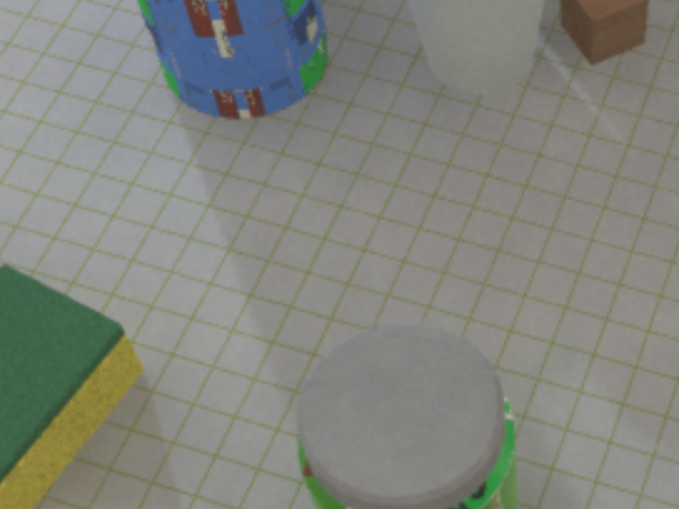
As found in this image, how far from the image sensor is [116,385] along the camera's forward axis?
547mm

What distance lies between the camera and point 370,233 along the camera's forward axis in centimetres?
58.7

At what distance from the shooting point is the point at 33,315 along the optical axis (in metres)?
0.541

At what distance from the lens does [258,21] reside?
578 mm
